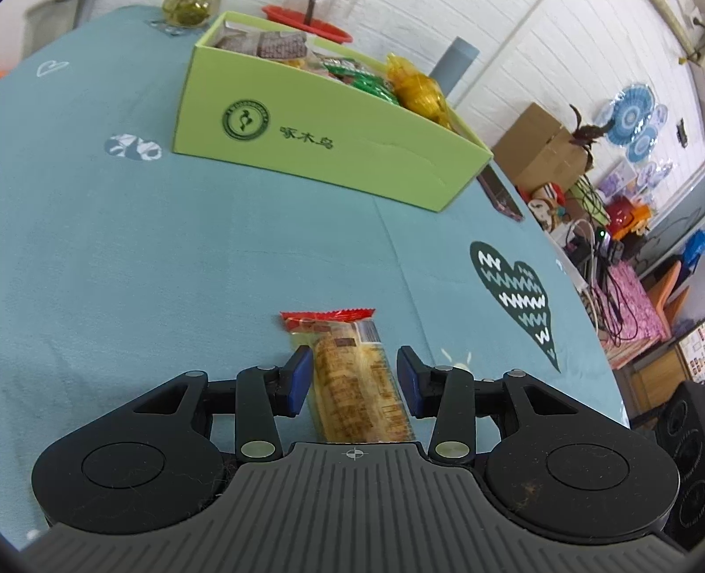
Compare the depth of point 628,232 and point 552,53; which is closer to the camera? Answer in JSON.
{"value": "point 552,53"}
Does point 275,323 appear deeper in the image than point 273,507? Answer in JSON.
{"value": true}
How much farther off is point 414,54 than point 202,389? I need it in cm. Answer in JSON.
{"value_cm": 55.6}
